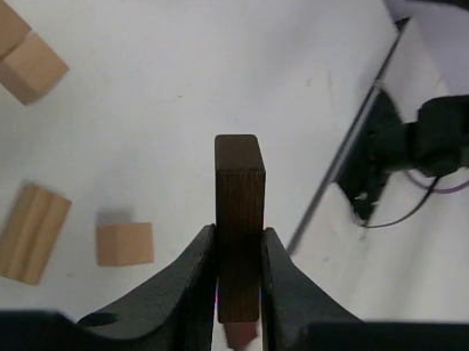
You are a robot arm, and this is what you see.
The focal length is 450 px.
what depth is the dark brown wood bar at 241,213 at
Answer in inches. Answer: around 5.3 in
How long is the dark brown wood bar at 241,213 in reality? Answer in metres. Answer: around 0.065 m
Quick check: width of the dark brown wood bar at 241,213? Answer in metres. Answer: around 0.014 m
